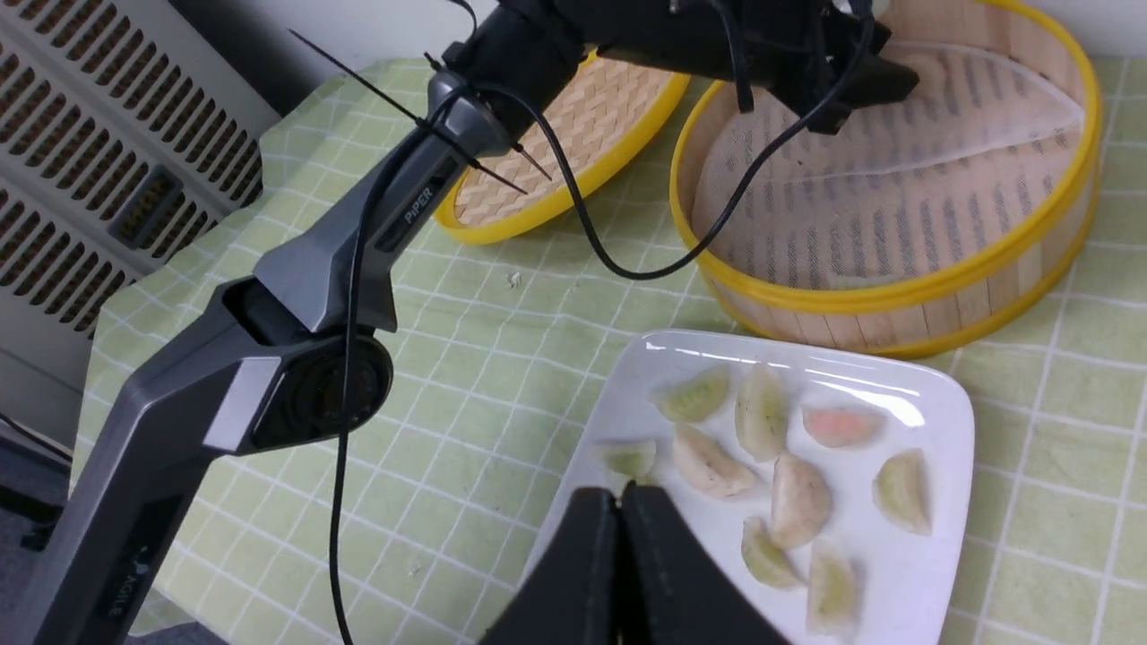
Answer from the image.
The whitish dumpling at pixel (898, 486) and the pale green dumpling at pixel (691, 399) are 13.7 centimetres apart.
distance from the white square plate at pixel (906, 563) to the steamer basket at pixel (909, 319) is roughly 13.7 centimetres
The distance from the camera to the white square plate comes out to 44.1 centimetres.
In the depth comparison of the whitish dumpling at pixel (898, 486) and the pale green dumpling at pixel (691, 399), the closer one is the whitish dumpling.
At full length, the whitish dumpling at pixel (898, 486) measures close to 4.1 centimetres.
